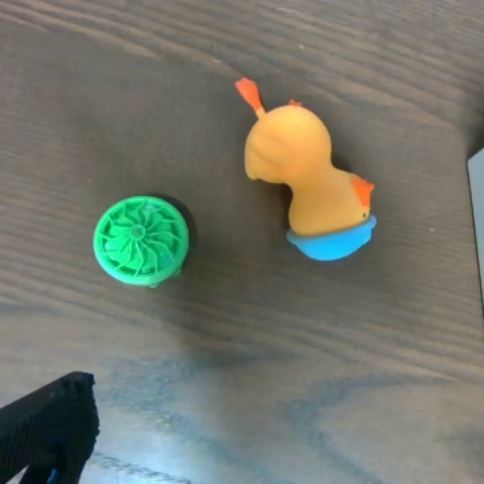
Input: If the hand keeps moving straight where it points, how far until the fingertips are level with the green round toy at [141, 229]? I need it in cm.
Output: around 15.2 cm
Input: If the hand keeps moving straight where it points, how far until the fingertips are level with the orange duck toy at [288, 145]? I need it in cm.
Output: around 17.9 cm
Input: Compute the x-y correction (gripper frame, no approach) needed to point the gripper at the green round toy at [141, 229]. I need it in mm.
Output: 87 mm left, 29 mm down
